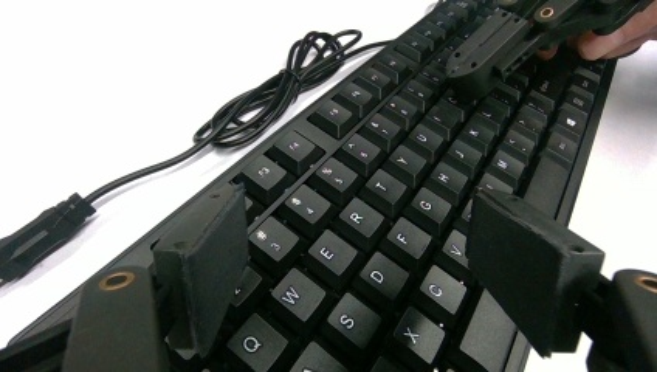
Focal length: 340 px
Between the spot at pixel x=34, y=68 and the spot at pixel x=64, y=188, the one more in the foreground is the spot at pixel x=64, y=188.
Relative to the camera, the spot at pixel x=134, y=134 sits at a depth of 6.5 inches.
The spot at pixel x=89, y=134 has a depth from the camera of 6.3 inches.
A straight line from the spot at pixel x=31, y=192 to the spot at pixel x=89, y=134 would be 1.4 inches long.
